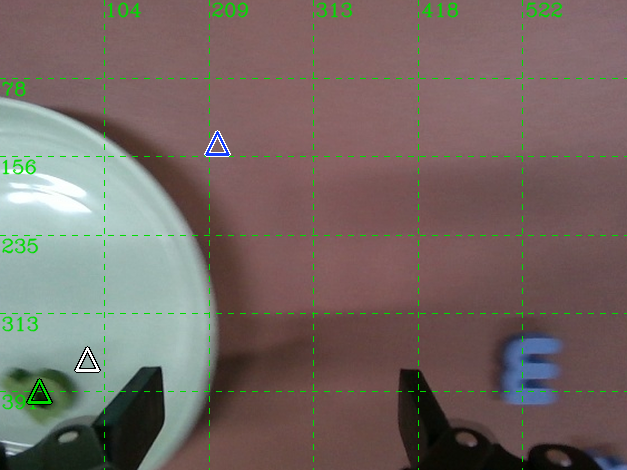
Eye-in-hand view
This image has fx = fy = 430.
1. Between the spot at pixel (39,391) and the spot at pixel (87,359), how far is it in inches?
1.2 inches
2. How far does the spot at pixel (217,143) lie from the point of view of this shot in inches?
8.1 inches
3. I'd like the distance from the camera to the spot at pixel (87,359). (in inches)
8.6 inches
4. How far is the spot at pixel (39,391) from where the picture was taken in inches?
8.6 inches
